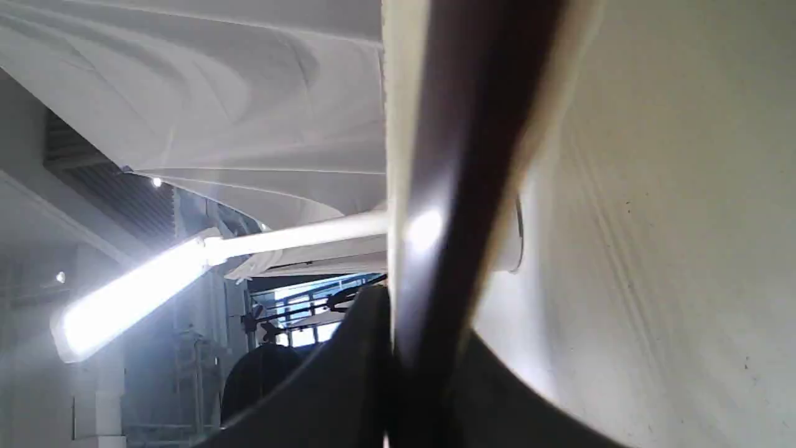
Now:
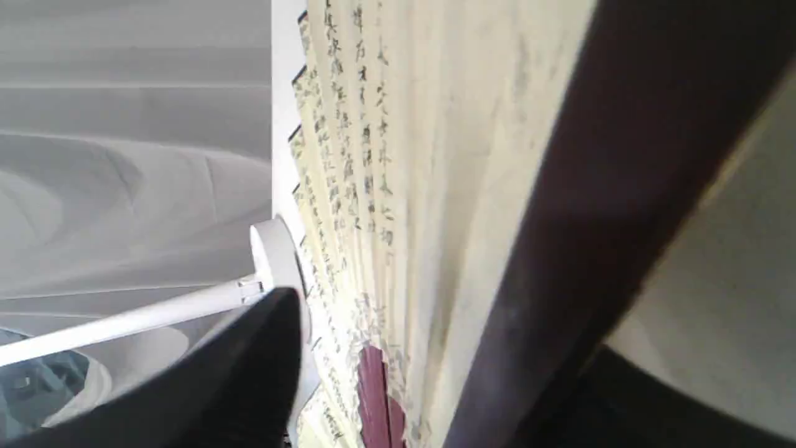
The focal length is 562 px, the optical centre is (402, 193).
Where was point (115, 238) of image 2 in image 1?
[292, 122]
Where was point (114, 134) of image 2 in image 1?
[298, 22]
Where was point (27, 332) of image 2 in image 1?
[214, 198]
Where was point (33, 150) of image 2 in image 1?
[226, 35]
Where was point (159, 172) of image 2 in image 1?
[335, 62]
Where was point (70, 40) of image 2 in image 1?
out of view
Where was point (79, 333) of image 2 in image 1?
[294, 233]
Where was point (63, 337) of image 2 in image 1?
[280, 235]
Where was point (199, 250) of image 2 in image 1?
[364, 140]
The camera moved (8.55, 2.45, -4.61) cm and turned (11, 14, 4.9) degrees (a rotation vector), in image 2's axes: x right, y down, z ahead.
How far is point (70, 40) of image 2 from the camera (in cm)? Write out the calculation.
Match in image 1: out of view, so can't triangulate
Estimated depth ≈ 117.9 cm
